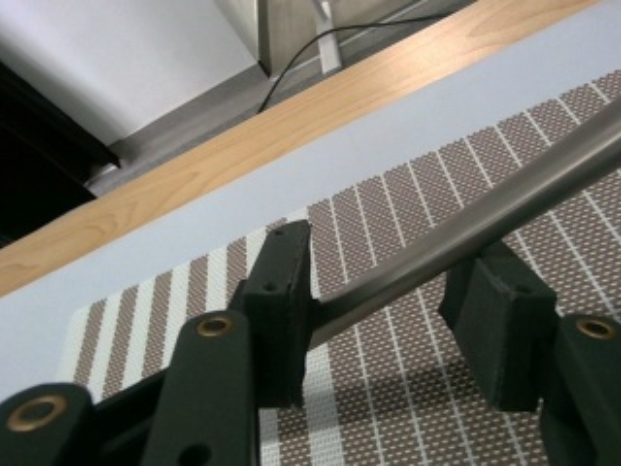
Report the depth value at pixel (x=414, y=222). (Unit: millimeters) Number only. 162
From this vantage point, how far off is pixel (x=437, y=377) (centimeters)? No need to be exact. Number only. 13
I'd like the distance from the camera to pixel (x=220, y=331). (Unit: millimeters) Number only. 73
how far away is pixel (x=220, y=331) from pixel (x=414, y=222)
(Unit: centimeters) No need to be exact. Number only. 11
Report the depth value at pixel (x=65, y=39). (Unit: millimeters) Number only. 1508
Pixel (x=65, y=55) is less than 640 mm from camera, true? No.
